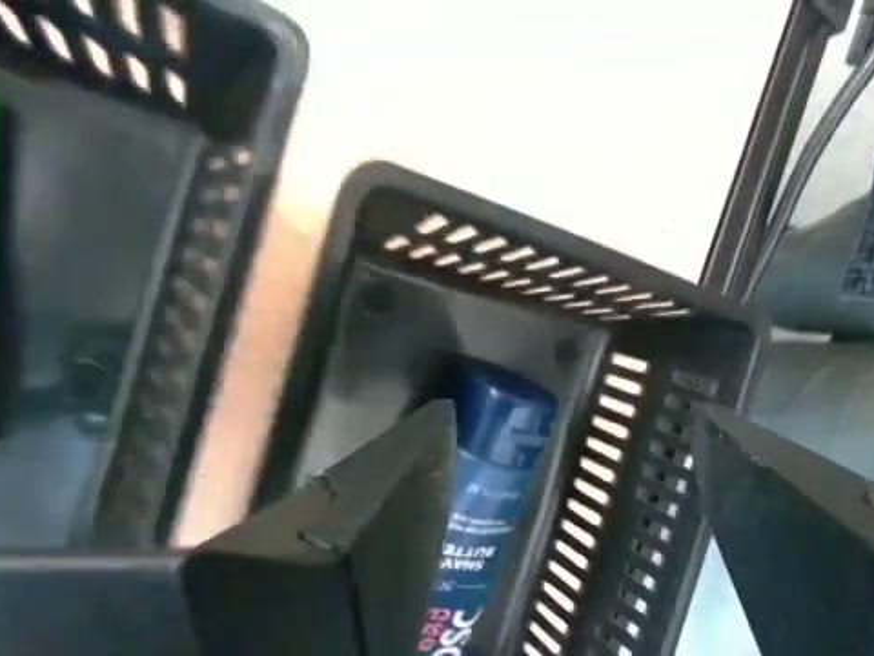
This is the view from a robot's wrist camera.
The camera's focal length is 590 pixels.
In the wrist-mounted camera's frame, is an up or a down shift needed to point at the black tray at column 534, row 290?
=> Up
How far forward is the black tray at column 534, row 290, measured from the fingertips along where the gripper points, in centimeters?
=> About 5.6cm
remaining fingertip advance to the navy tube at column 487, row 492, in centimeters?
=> About 3.6cm
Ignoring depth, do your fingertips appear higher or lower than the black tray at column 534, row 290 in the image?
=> Lower
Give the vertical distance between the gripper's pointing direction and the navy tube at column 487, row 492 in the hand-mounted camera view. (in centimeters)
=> Down by 3.8cm
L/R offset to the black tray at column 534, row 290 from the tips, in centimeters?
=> Left by 0.6cm
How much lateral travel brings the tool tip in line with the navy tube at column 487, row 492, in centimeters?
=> Left by 1.9cm
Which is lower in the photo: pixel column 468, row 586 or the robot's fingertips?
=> Pixel column 468, row 586
